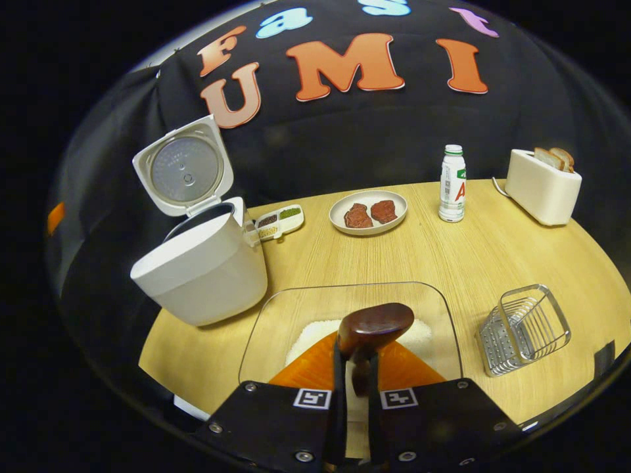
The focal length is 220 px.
The depth of the small bottle near [452, 184] minus the depth of the wooden table near [471, 263] comes out to 6.1 cm.
The white rice cooker near [202, 269] is at a depth of 28.2 cm.
Checking the dark wooden spoon near [374, 325] against the spot at pixel [246, 319], the farther from the camera turns out to be the spot at pixel [246, 319].
Along the camera's viewing axis, the small seasoning tray near [279, 220] is 67.7 cm out.
In camera coordinates, the spot at pixel [533, 199] has a depth of 28.7 cm.
